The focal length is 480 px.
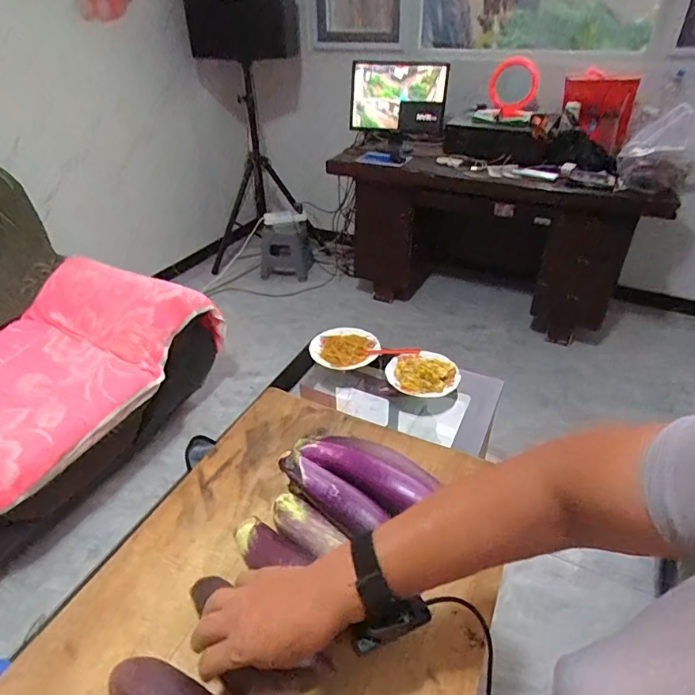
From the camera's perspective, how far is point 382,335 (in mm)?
2497

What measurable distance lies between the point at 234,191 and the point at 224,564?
244.2 cm

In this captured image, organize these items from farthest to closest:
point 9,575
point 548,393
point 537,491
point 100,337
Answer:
point 548,393
point 100,337
point 9,575
point 537,491

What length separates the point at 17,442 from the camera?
4.025 feet

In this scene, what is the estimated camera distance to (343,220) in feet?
8.444

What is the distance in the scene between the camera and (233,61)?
2.271 meters

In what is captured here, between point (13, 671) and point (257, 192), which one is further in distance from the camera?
point (257, 192)

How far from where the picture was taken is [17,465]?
3.871ft

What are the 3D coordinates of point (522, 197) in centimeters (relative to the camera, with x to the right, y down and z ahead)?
(72.5, -62.0, 197.1)

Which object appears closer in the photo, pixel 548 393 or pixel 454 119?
pixel 548 393

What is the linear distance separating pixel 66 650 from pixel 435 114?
7.162ft

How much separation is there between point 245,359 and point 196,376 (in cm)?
27.4

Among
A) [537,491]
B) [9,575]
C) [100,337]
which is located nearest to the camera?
[537,491]

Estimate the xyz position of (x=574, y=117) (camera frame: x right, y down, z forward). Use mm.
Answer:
(1093, -1108, 2297)

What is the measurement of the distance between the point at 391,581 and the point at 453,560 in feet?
0.173

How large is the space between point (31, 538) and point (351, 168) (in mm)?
1858

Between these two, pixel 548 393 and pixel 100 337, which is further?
pixel 548 393

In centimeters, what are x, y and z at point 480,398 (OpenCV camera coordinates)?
(36.3, 13.9, 129.9)

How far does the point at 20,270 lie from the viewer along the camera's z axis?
1667 mm

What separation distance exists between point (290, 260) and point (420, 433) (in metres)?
1.747

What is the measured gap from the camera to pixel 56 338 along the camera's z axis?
1.568 meters

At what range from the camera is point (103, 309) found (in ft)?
5.313

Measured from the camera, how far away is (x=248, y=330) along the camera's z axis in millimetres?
2141
